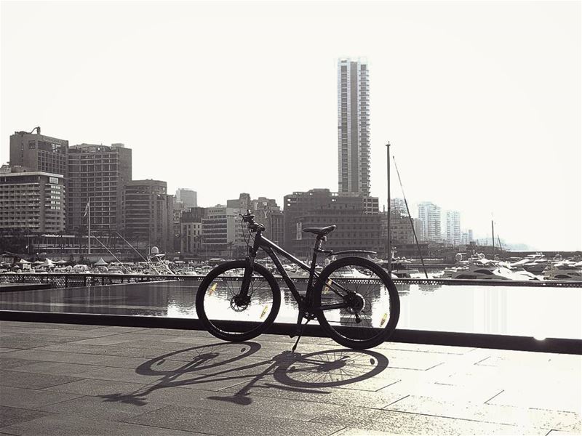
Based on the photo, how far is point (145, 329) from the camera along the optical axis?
7.16 m

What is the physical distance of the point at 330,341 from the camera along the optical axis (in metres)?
6.02

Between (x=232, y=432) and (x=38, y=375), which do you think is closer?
(x=232, y=432)

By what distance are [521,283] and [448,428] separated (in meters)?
11.2

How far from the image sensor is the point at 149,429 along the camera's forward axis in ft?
10.3

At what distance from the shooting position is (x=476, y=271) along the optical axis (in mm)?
25500

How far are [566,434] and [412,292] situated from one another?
800 cm

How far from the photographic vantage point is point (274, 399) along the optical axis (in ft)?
12.2

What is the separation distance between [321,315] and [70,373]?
204cm

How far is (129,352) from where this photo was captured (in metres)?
5.55

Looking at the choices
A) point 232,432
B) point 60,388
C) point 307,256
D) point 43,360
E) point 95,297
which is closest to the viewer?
point 232,432

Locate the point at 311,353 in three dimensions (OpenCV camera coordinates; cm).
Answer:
(16, 110, 533)

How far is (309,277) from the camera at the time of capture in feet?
18.6

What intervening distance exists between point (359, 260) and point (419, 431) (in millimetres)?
2644

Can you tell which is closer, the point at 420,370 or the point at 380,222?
the point at 420,370

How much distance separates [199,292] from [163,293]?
588cm

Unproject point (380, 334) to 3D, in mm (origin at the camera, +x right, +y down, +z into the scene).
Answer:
(739, 961, 5402)

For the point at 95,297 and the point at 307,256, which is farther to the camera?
the point at 95,297

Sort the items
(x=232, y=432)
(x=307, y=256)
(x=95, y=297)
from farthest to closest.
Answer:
1. (x=95, y=297)
2. (x=307, y=256)
3. (x=232, y=432)

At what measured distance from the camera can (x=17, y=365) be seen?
4969 millimetres

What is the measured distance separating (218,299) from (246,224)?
2.45ft

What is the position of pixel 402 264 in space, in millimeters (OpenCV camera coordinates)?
(11266, 4660, 66250)

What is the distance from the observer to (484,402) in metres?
3.55
